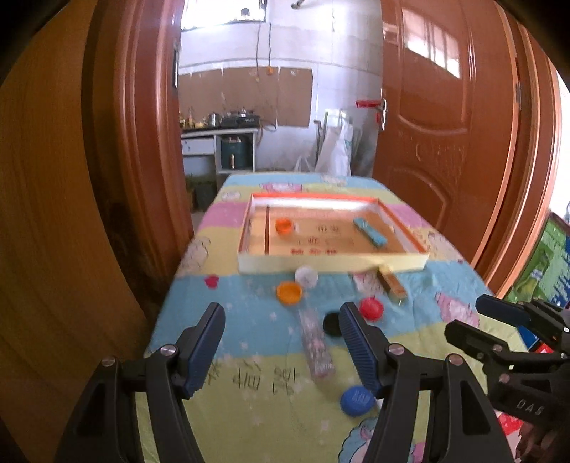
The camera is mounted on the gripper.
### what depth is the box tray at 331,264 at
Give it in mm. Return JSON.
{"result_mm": 295}

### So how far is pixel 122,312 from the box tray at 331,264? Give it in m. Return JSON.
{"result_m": 0.267}

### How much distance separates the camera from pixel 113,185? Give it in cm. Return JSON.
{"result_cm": 19.2}

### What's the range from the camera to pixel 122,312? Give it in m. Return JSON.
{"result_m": 0.175}

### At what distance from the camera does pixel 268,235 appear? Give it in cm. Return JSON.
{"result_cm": 36.9}

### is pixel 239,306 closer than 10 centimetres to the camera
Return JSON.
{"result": false}

